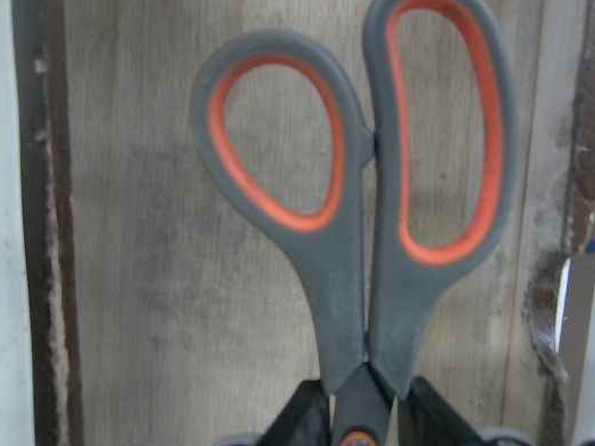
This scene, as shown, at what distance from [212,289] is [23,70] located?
12.3 cm

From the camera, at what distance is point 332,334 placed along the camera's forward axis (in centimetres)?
14.2

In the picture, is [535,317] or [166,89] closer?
[535,317]

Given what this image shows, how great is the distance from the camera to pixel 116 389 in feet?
0.792

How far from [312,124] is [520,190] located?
89mm

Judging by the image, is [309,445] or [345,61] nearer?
[309,445]

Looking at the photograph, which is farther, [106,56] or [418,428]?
[106,56]

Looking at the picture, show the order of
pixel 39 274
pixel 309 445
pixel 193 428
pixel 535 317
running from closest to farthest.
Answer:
pixel 309 445 → pixel 39 274 → pixel 535 317 → pixel 193 428

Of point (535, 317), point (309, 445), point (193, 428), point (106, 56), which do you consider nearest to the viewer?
point (309, 445)

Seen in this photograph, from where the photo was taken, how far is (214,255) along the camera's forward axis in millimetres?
234

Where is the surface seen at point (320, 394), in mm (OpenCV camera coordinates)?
(6, 46, 141)

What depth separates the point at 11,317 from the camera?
0.142m

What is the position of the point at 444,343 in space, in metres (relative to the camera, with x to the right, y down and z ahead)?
(0.068, 0.055, 0.240)

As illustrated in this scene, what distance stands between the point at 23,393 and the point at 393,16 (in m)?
0.140

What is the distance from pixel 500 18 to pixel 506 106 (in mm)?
104

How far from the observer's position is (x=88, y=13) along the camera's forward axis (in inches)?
8.74

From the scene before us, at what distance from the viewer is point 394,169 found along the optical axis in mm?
133

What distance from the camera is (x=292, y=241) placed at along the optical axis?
5.39 inches

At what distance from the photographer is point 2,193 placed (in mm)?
137

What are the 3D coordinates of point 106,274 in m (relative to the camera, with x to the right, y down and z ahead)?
(-0.083, 0.022, 0.234)

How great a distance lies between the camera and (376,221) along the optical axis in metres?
0.136

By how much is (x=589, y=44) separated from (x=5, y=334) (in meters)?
0.194

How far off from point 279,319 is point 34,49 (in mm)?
146
